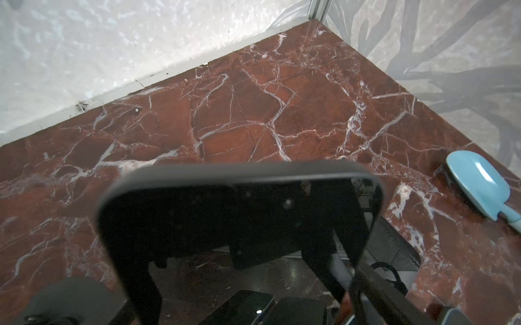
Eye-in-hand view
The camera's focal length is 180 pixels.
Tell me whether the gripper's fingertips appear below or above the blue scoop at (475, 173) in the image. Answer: below
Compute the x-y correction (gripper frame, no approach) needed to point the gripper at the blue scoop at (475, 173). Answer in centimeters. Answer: right by 29.1 centimeters, then down by 3.6 centimeters
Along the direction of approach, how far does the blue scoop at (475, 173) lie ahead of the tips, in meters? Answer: 0.150 meters
